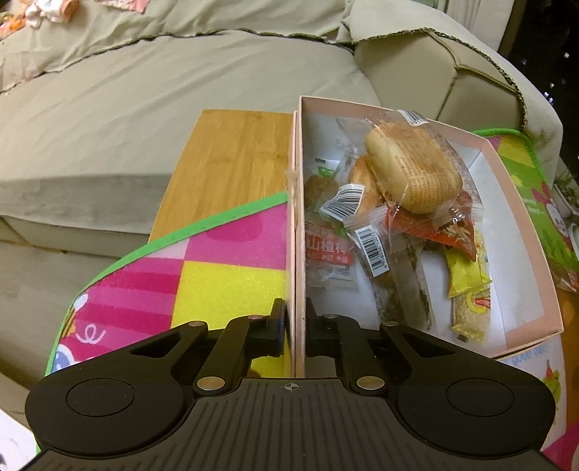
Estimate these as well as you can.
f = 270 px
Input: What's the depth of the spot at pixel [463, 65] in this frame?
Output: Around 182mm
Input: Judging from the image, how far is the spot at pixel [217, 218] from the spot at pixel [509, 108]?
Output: Around 315mm
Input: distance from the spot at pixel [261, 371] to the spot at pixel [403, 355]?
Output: Around 81mm
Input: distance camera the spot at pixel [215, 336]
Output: Around 87mm
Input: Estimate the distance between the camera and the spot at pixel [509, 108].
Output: Around 202mm
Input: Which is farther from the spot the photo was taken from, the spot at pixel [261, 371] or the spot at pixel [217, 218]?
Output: The spot at pixel [217, 218]
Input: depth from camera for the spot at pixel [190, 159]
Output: Around 205mm
